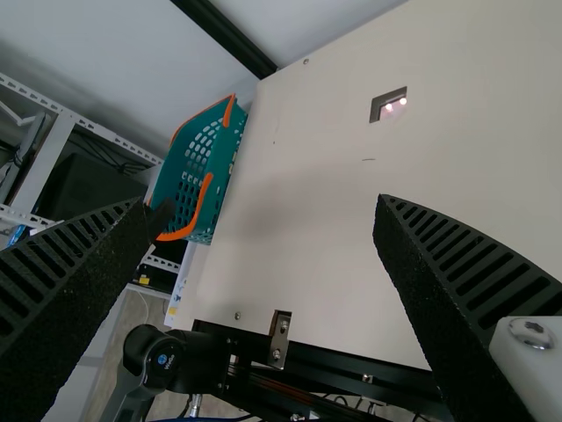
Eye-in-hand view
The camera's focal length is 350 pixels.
The camera is separated from the surface at (x=287, y=207) by 62.2 centimetres.
The range from the camera to the surface at (x=112, y=140) is 124.2 centimetres.
Weighing the surface at (x=472, y=28) against the surface at (x=520, y=269) for camera distance, the nearer is the surface at (x=520, y=269).
Between the surface at (x=302, y=61) and the surface at (x=53, y=107), the lens is nearest to the surface at (x=302, y=61).
The surface at (x=243, y=225) sits 69.5 centimetres from the camera.
